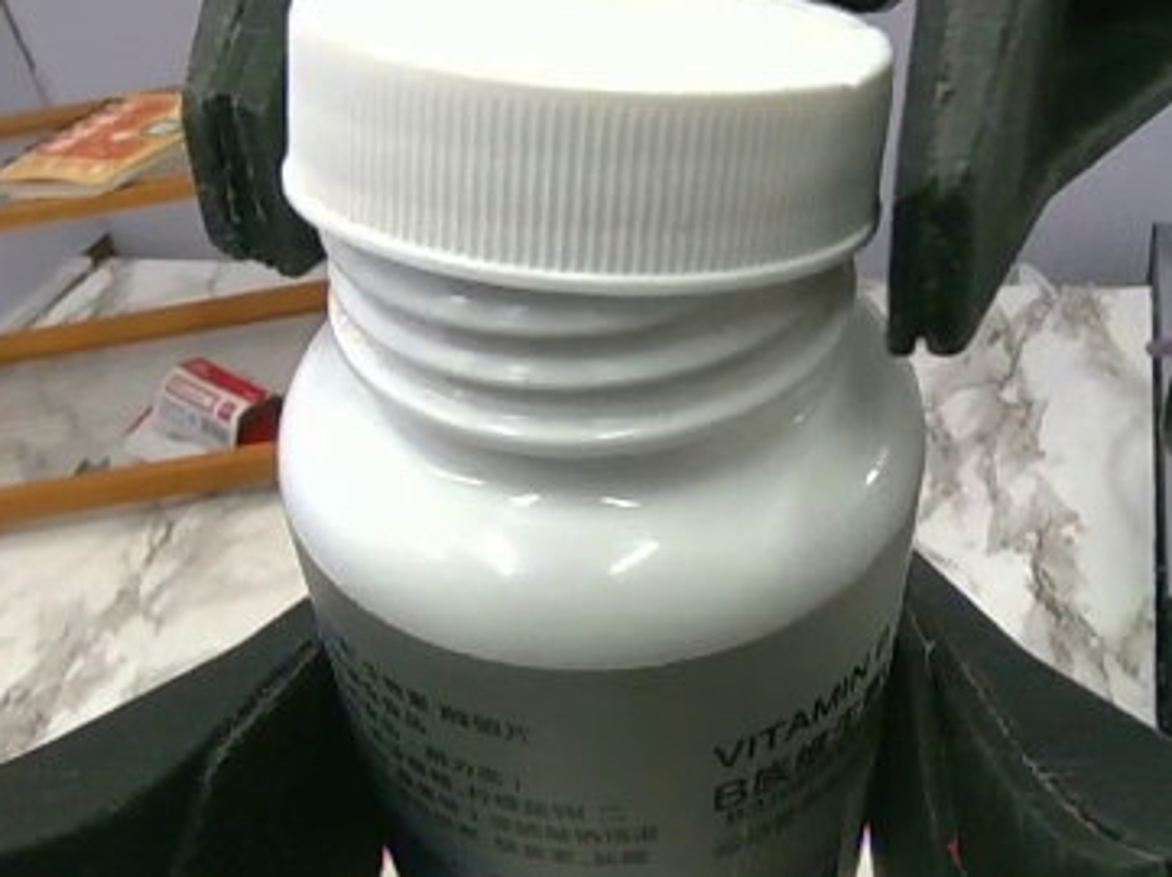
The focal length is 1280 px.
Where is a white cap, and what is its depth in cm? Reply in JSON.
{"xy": [501, 125], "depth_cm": 6.7}
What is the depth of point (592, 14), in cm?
7.9
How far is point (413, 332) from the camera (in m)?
0.077
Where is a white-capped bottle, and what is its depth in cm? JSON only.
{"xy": [602, 427], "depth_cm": 7.8}
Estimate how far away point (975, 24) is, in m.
0.075
